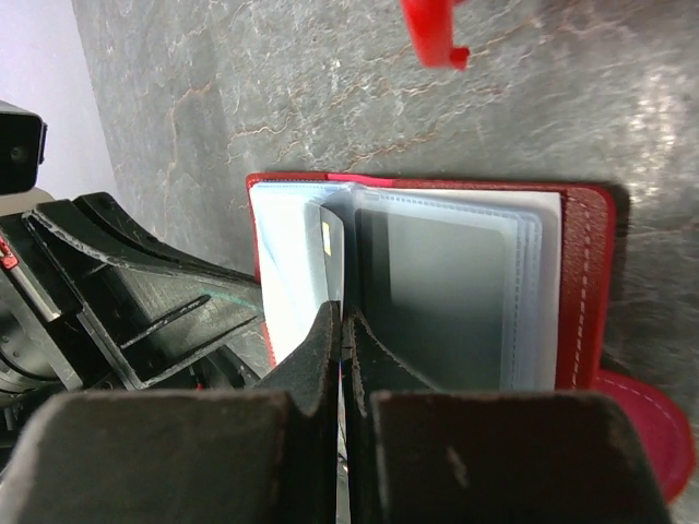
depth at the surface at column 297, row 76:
16.3 cm.
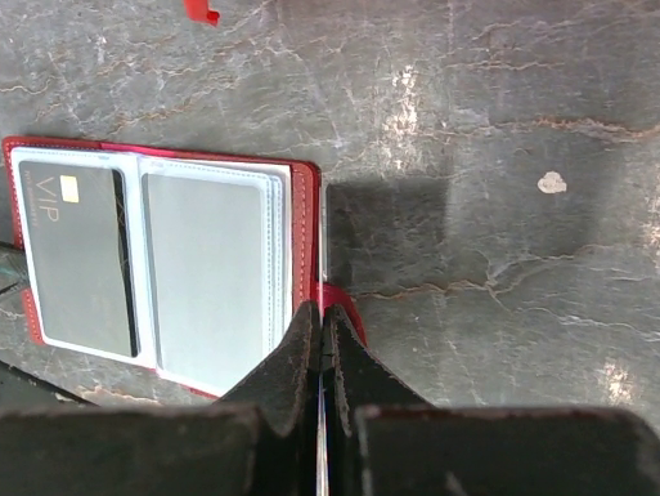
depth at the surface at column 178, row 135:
19.4 cm.
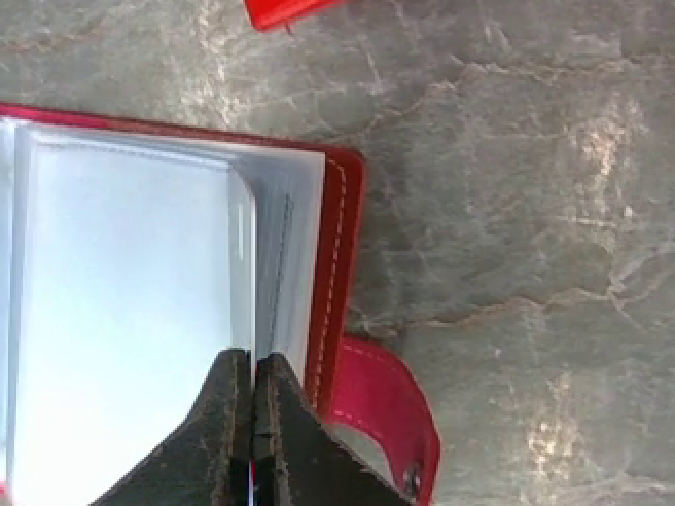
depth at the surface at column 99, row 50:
17.7 cm.
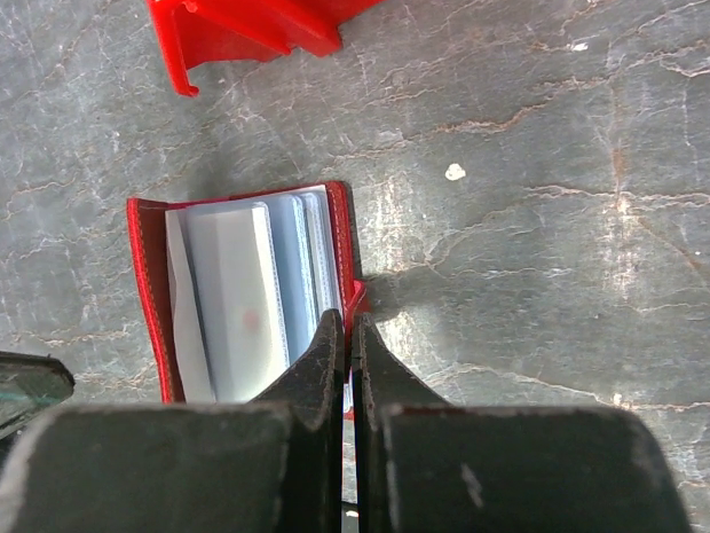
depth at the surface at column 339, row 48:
17.4 cm.
